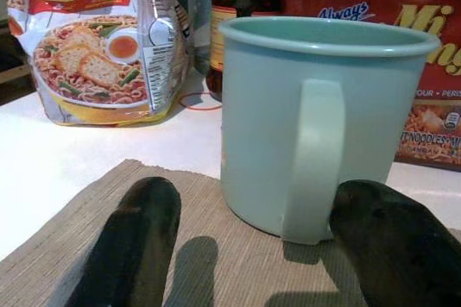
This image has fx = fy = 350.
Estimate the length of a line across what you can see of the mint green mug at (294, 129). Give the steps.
Actual span ≈ 6.7 cm
Edge pixels: (222, 123), (400, 138)
Span in pixels = √((400 − 222)² + (138 − 123)²) = 179 px
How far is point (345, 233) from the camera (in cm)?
9.7
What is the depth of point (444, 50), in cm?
17.3
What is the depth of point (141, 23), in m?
0.217
